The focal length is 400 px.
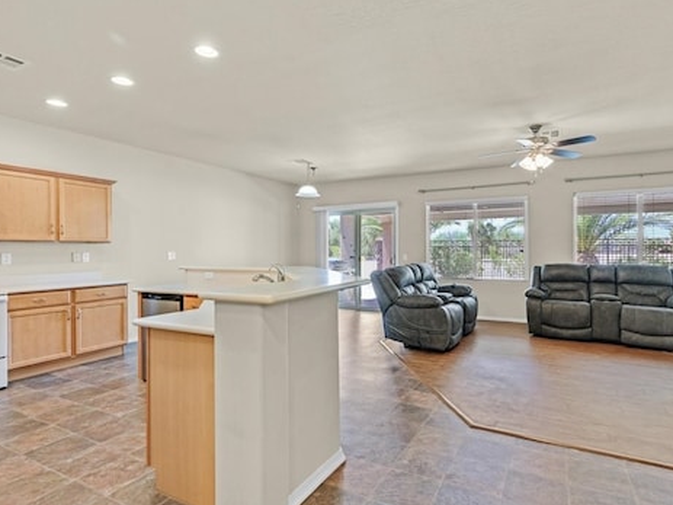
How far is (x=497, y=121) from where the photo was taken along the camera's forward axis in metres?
4.26

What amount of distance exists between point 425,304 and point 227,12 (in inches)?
140

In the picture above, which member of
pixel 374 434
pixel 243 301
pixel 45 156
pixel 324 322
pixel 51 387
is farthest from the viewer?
pixel 45 156

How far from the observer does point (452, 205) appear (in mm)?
7103

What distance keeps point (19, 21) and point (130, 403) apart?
2748 millimetres

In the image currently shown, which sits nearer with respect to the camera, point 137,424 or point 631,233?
point 137,424

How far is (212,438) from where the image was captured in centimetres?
194

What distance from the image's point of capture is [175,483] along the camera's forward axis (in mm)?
2098

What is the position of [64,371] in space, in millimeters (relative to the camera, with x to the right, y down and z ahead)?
(-2739, 1209, 4311)

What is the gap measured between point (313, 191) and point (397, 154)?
53.1 inches

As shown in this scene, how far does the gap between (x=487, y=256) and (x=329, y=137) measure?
3620mm

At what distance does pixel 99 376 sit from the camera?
13.6ft

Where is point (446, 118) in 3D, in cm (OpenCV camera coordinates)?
(118, -141, 418)

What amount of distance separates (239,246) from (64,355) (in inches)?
132

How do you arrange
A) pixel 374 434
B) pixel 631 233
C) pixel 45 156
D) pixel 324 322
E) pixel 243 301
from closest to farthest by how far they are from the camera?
pixel 243 301 < pixel 324 322 < pixel 374 434 < pixel 45 156 < pixel 631 233

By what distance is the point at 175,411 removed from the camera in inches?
81.0

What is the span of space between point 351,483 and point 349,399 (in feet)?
3.96

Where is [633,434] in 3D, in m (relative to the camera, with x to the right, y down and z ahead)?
(1.98, 1.21, 2.58)

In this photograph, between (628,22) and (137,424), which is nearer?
(628,22)

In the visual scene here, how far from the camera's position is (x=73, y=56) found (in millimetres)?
2975

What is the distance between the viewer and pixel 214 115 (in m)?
4.22

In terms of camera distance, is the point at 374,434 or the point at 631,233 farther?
the point at 631,233

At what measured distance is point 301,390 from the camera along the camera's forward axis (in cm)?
203
